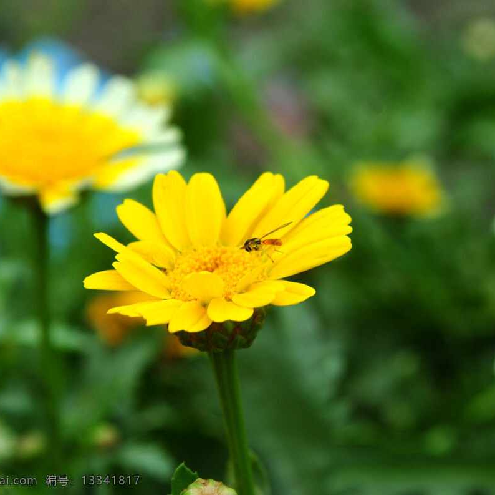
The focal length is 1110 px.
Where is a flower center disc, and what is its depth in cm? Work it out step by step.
Location: (214, 265)
Edge pixels: (166, 274), (262, 261)
Size in pixels = sqrt((262 - 166)**2 + (274 - 261)**2) = 97 px
Real size ~ 1.5 cm
Depth = focal length * real size / size in pixels = 1110 * 1.5 / 97 = 17.2 cm
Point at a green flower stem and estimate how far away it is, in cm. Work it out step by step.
Location: (45, 335)
Edge pixels: (35, 202), (53, 465)
Size in pixels = sqrt((53 - 35)**2 + (465 - 202)**2) = 264 px
Real size ~ 5.2 cm
Depth = focal length * real size / size in pixels = 1110 * 5.2 / 264 = 21.9 cm
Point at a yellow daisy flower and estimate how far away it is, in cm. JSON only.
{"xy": [48, 131], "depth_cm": 23.4}
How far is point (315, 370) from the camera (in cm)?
24.8
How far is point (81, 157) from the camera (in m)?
0.228
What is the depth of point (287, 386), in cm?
24.8
